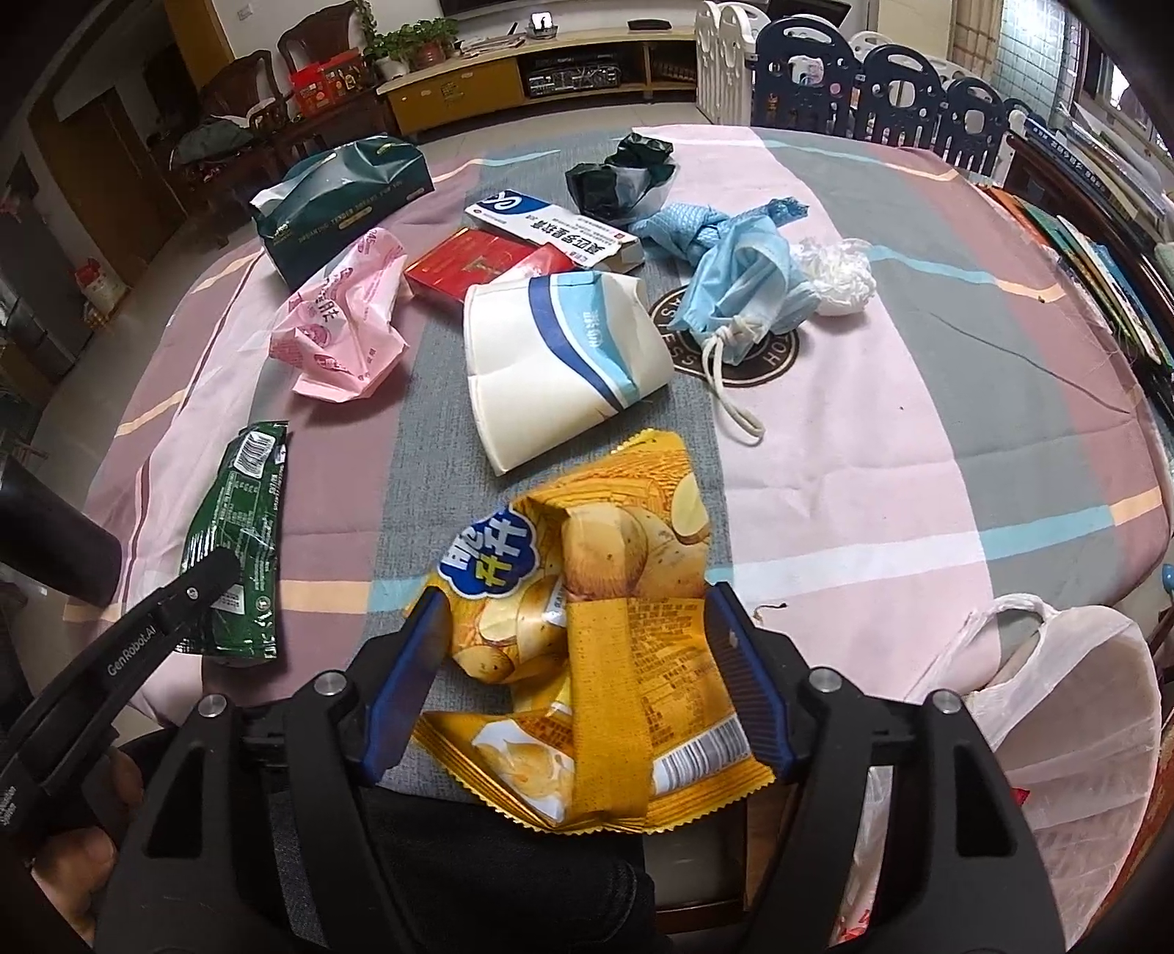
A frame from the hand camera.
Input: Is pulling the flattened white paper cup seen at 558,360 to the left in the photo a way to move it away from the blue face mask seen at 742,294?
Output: Yes
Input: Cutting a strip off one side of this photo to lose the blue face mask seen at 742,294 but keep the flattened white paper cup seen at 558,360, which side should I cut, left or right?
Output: Right
